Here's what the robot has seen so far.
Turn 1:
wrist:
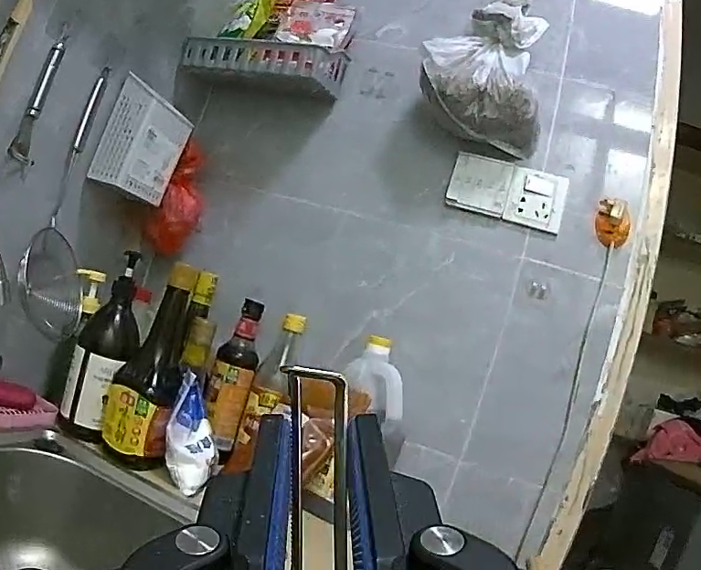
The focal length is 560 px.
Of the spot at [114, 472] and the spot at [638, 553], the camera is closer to the spot at [114, 472].
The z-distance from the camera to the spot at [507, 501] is 28.8 inches.
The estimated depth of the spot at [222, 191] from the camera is 35.7 inches.
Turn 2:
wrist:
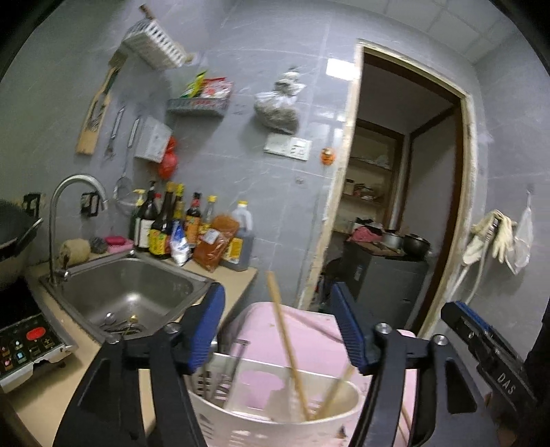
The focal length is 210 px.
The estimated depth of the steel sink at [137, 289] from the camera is 23.5 inches.
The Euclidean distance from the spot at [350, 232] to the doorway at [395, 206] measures 21.9 inches.
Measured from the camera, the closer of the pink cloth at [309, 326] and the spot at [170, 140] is the pink cloth at [309, 326].
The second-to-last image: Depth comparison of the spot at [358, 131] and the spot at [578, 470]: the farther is the spot at [358, 131].
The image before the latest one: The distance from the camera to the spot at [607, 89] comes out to 30.5 inches.
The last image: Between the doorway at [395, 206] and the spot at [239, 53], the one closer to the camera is the spot at [239, 53].
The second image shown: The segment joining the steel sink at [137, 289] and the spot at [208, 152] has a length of 24.0 inches.
